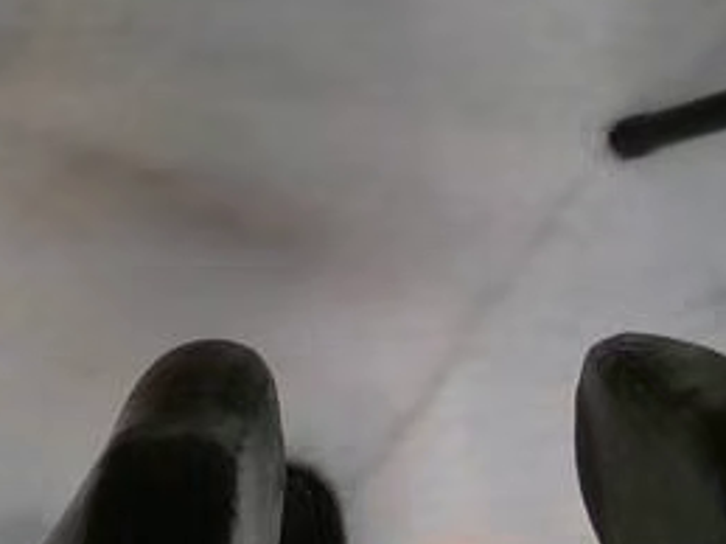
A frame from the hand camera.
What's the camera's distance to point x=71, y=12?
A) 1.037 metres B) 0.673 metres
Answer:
B)
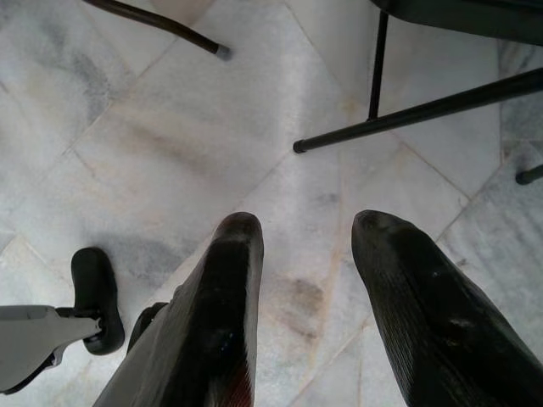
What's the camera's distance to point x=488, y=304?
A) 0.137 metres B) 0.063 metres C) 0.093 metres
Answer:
B)
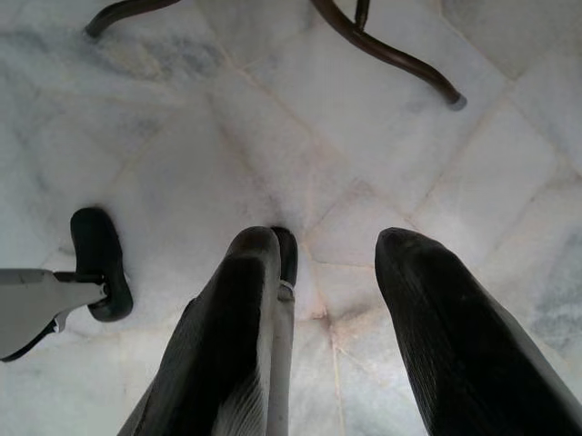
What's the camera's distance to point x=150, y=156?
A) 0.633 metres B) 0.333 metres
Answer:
A)
